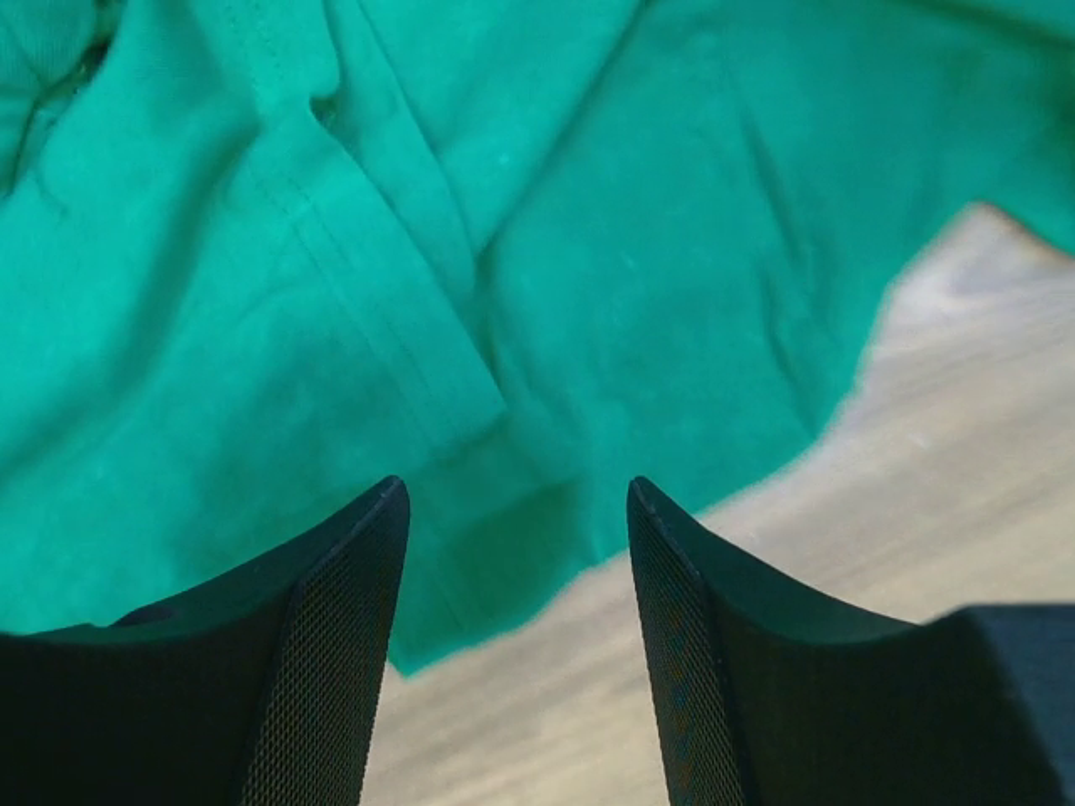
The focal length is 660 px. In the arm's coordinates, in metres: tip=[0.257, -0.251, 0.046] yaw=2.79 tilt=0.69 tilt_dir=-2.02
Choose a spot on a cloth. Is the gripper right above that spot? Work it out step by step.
Cloth: at (516, 256)
Spot straight below the gripper: (509, 460)
Offset right in the picture ≈ 0.002 m
Offset up in the picture ≈ 0.054 m
Picture right, in the arm's axes = (cos(yaw), sin(yaw)) = (cos(2.79), sin(2.79)) = (-0.939, 0.344)
Picture up, in the arm's axes = (-sin(yaw), cos(yaw)) = (-0.344, -0.939)
Move = offset right * picture right + offset up * picture up = 0.002 * (-0.939, 0.344) + 0.054 * (-0.344, -0.939) = (-0.020, -0.050) m
Goal = tip + move = (0.257, -0.251) + (-0.020, -0.050) = (0.237, -0.301) m
Distance to move = sqrt((-0.020)^2 + (-0.050)^2) = 0.054 m
Lined up (within 0.02 m)? 0.054 >= 0.02, so no
